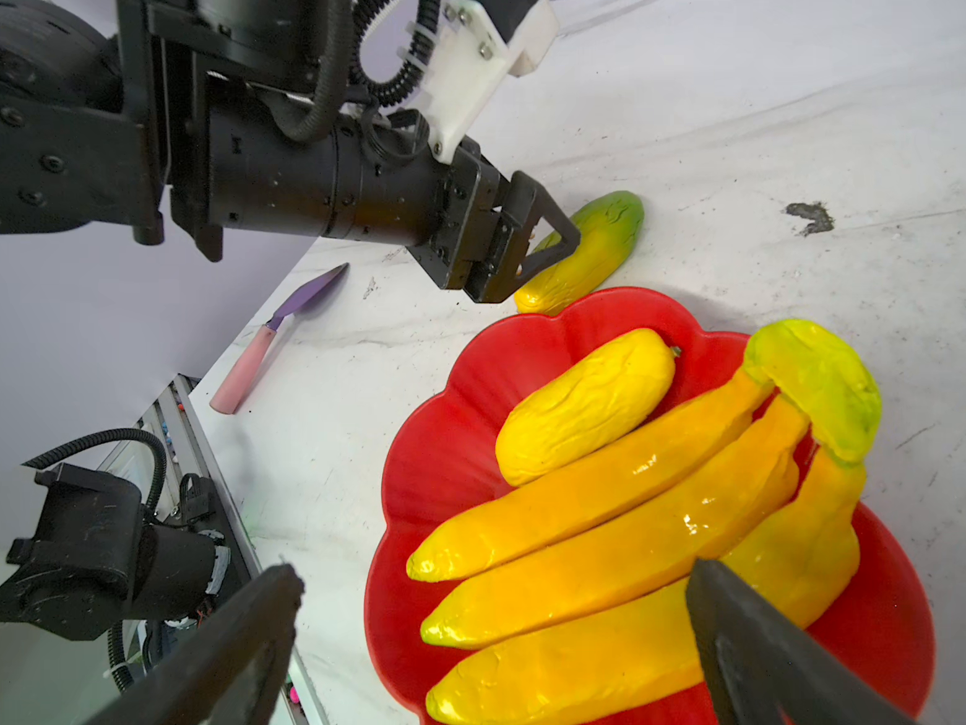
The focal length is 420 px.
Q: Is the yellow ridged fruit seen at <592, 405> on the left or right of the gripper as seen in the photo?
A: right
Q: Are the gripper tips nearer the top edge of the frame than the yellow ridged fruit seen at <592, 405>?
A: no
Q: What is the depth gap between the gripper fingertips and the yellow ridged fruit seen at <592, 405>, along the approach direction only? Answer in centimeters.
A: around 12.7 centimeters
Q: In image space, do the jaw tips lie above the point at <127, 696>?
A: yes
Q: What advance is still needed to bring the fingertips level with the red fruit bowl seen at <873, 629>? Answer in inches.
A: around 1.1 inches
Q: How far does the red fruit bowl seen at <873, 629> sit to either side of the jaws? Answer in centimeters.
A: right 13.9 centimeters
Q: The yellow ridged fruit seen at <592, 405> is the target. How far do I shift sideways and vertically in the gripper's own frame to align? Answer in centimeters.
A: right 5.8 centimeters and down 4.1 centimeters
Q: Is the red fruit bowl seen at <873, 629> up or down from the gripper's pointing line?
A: down
